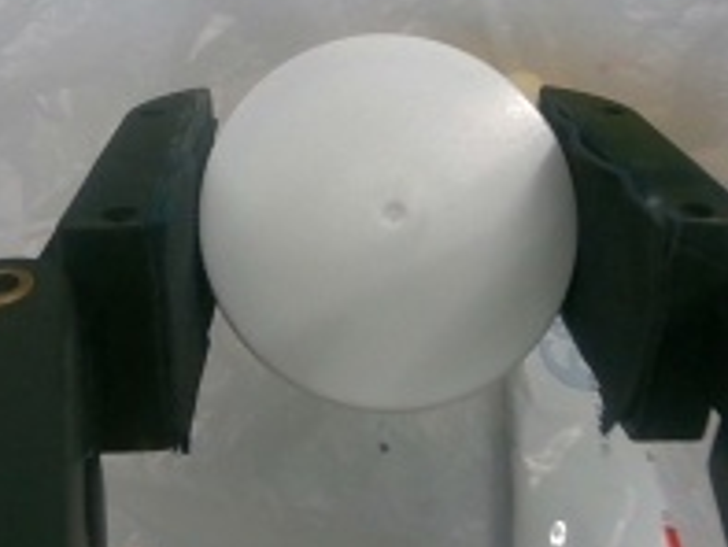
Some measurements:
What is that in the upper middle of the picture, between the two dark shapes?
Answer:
A round white object with a small central dimple
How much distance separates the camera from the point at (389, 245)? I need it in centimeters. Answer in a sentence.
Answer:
The camera is 7.7 cm from the point at (389, 245).
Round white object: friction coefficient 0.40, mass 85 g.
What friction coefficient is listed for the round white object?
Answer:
0.40
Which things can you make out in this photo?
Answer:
A round white object, two dark gripper jaws, and shiny, clear plastic-like material behind them.
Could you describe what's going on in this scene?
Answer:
Two dark gripper jaws sit on either side of a smooth, round white object with a small dimple in its middle. Behind them is a pale, shiny background that looks like crinkled plastic, with a bit of red near the bottom right.
